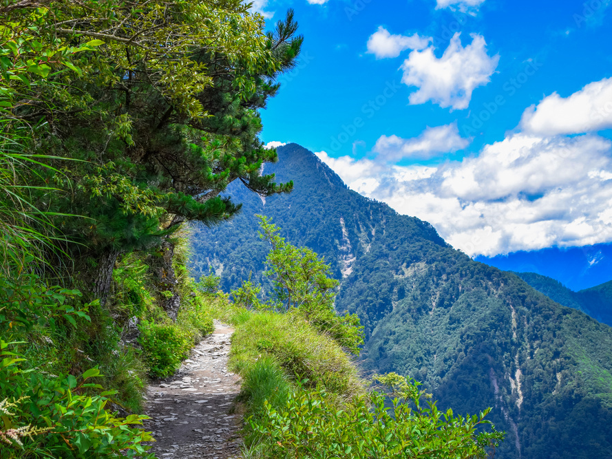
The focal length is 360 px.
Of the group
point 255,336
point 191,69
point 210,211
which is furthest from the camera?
point 255,336

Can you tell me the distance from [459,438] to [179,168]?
224 inches

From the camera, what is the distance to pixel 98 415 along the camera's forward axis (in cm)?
232

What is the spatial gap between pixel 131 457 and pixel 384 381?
9444 millimetres

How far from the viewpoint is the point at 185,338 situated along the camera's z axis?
10611 millimetres

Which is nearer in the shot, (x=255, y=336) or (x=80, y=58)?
(x=80, y=58)

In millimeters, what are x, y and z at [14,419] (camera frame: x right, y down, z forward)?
(-1814, 1182, 2243)

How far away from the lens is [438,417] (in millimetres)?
3625

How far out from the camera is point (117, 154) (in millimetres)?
4897

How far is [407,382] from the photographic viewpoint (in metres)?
4.54

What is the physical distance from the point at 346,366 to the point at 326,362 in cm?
59

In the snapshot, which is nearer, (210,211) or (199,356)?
(210,211)

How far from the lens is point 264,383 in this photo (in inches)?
262

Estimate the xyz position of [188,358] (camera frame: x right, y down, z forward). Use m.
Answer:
(-3.35, 3.71, 10.24)

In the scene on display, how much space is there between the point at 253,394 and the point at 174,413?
4.82 ft

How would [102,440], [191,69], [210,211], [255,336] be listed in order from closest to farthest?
[102,440], [191,69], [210,211], [255,336]

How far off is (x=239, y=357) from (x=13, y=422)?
24.8 feet

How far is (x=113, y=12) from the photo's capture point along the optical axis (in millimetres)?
3159

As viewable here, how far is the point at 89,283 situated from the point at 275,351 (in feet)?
15.6

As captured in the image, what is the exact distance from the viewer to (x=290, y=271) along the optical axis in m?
17.3

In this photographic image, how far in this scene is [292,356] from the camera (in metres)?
8.68

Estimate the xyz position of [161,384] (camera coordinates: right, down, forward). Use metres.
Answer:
(-3.25, 3.48, 8.04)

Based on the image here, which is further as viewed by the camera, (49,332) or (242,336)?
(242,336)
